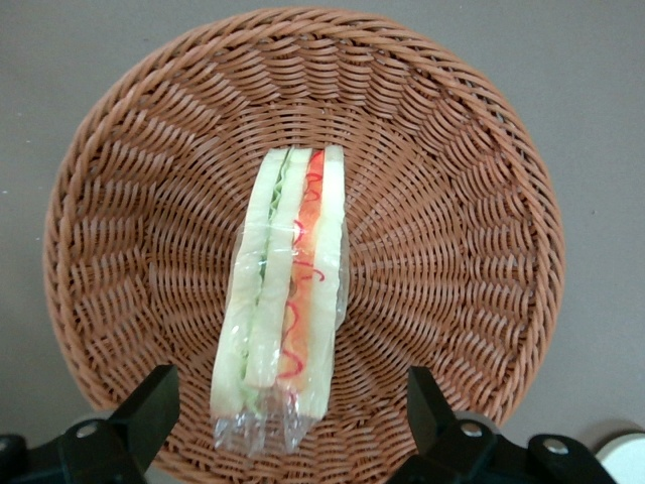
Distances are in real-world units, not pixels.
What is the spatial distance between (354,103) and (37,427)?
1.077 feet

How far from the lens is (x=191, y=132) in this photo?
24.2 cm

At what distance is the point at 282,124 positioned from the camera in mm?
244

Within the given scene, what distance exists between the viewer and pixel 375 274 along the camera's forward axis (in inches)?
10.33

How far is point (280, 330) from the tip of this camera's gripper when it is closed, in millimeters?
19

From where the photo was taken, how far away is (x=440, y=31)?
25.1 cm

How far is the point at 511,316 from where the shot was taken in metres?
0.236

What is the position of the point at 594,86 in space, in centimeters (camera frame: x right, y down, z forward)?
(17.8, -10.7, 25.8)

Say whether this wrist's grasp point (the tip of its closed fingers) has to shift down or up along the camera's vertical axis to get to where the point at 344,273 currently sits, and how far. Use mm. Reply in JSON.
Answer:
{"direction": "up", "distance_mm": 39}

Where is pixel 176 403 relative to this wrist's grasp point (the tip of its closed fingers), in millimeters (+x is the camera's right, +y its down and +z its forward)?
(-45, 7, -15)

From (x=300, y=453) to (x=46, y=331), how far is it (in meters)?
0.201

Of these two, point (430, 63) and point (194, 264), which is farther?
point (194, 264)

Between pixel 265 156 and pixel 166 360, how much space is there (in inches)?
6.10

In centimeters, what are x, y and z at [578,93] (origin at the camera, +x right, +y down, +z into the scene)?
(16.9, -10.3, 25.9)

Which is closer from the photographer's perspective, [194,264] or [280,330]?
[280,330]

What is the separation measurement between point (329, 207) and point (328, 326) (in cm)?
6.3

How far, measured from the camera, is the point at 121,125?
0.210 m

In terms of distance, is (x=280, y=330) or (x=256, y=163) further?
(x=256, y=163)

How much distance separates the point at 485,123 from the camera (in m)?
0.204

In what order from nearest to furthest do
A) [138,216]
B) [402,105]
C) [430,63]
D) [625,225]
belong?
1. [430,63]
2. [402,105]
3. [138,216]
4. [625,225]

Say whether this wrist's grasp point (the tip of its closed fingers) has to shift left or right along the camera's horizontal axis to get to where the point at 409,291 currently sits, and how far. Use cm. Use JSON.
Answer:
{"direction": "right", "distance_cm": 6.9}

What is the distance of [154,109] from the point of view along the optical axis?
214 millimetres

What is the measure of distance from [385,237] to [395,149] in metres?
0.056

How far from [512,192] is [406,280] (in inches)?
3.37

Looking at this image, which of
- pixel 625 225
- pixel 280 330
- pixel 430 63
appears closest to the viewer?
pixel 280 330

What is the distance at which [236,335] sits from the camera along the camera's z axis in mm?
164

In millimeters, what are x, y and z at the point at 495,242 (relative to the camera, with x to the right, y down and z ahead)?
(105, -3, 241)
